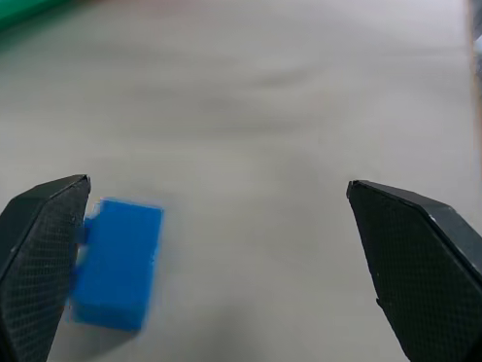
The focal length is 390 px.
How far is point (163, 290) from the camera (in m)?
0.12
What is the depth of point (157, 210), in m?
0.12
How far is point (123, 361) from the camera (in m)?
0.10
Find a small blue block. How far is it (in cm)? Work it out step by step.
Pixel: (117, 271)
Endpoints: (105, 326), (128, 203)
Size in the image = √((128 − 105)² + (326 − 203)²) = 125 px
Real size ≈ 3.5 cm
Distance from the camera = focal length × real size ÷ size in the image = 390 × 3.5 ÷ 125 = 10.9 cm
